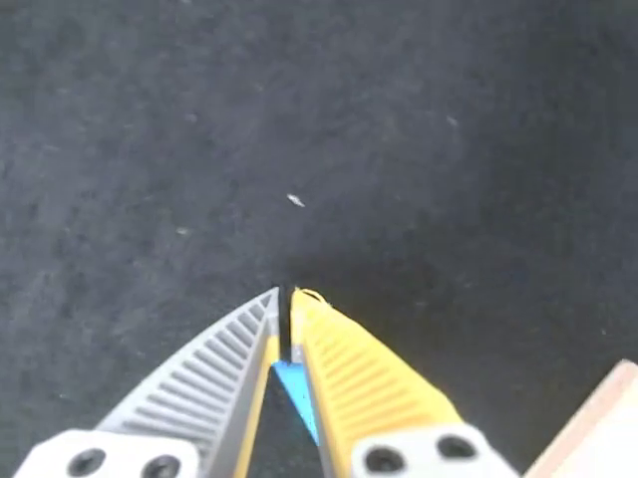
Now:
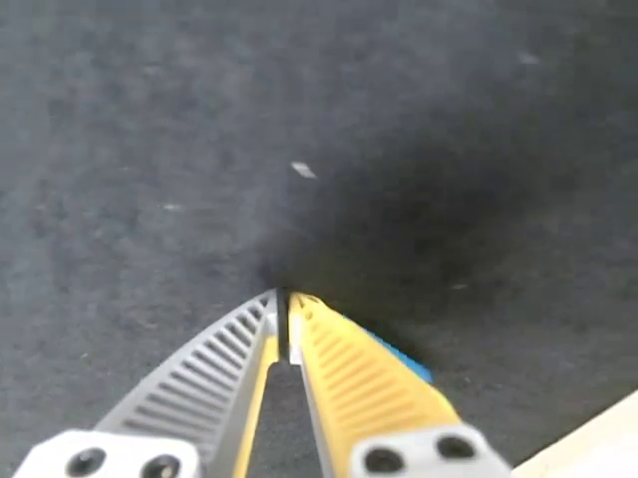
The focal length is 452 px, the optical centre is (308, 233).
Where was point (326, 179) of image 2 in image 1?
[315, 209]
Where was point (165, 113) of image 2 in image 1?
[192, 151]
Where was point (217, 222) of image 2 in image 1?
[222, 248]
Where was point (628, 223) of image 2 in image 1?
[550, 249]
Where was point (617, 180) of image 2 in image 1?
[534, 212]
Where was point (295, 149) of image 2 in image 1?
[291, 183]
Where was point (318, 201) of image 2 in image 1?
[308, 228]
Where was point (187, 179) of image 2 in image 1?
[202, 208]
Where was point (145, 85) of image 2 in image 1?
[179, 128]
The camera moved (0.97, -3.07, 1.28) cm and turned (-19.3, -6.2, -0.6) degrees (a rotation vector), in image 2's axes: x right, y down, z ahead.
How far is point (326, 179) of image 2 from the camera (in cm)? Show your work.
Match in image 1: (315, 209)
Lens distortion: small
Corrected for the turn = (315, 209) rotated by (19.3, 6.2, 0.6) degrees = (368, 47)
Disparity in y = 47 - 179 = -132 px
Pixels from centre = 47 - 233 = -186 px
Depth = (focal length · move down - pixels from centre · move ahead) / disparity = (452 · (-3.07) - (-186) · 1.28) / (-132) = (-1387.64 - (-238.08)) / (-132) = -1149.56 / (-132) = 8.7 cm
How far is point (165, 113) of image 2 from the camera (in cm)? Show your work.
Match in image 1: (192, 151)
Lens distortion: small
Corrected for the turn = (192, 151) rotated by (19.3, 6.2, 0.6) degrees = (234, -21)
Disparity in y = -21 - 113 = -134 px
Pixels from centre = -21 - 233 = -254 px
Depth = (focal length · move down - pixels from centre · move ahead) / disparity = (452 · (-3.07) - (-254) · 1.28) / (-134) = (-1387.64 - (-325.12)) / (-134) = -1062.52 / (-134) = 7.9 cm
